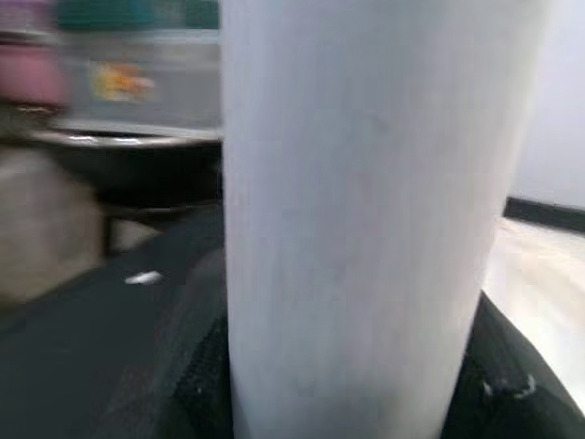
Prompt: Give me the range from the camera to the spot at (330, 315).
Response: 5.2 cm

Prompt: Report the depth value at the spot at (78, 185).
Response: 63.0 cm

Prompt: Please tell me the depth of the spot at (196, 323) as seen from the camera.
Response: 6.5 cm

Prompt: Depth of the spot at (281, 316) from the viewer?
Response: 5.3 cm

